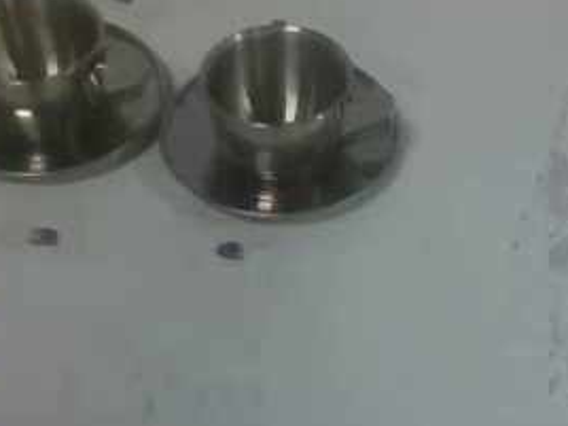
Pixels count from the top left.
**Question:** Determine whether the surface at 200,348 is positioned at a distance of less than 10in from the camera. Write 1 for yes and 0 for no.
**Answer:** 0

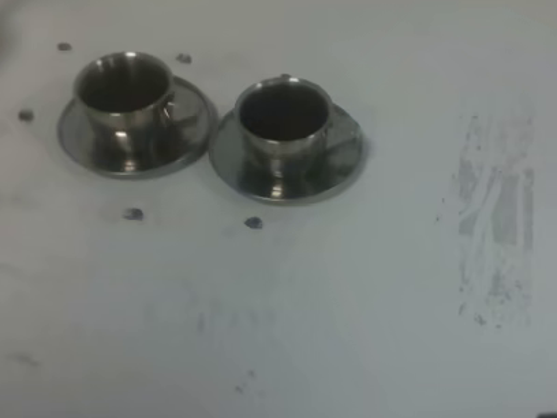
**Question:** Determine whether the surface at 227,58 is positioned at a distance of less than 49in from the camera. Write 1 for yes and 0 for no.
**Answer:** 1

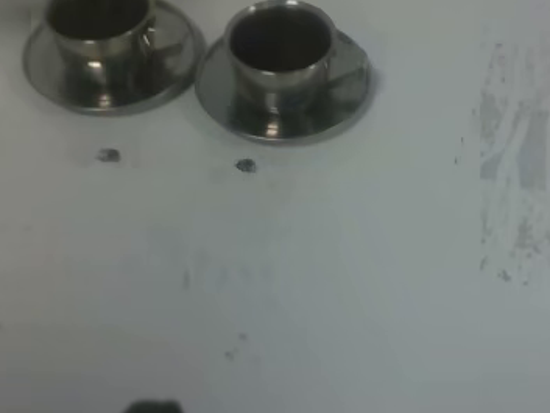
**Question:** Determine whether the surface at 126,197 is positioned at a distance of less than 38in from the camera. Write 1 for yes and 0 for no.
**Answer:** 1

